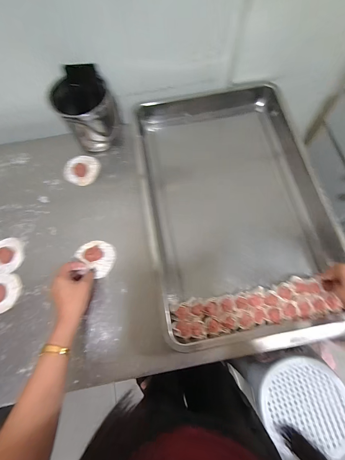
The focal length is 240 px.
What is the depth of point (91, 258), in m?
0.513
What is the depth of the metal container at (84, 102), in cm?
57.7
